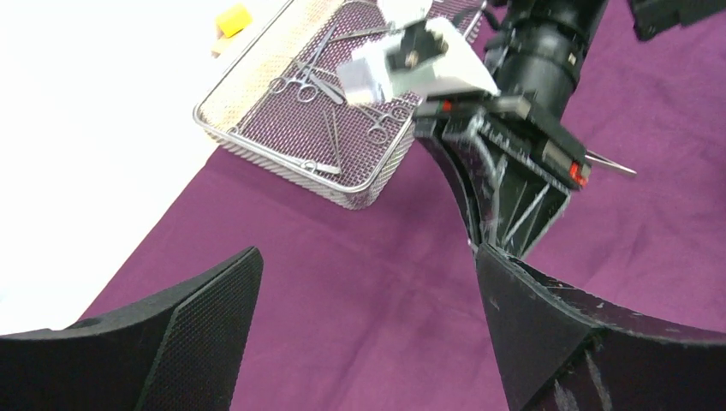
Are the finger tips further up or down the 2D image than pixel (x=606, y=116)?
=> Down.
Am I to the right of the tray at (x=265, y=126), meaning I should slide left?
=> Yes.
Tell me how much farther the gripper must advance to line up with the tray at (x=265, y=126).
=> Approximately 0.325 meters.
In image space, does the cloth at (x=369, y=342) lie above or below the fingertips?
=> Below.
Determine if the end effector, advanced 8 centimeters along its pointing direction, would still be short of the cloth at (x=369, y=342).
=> No.
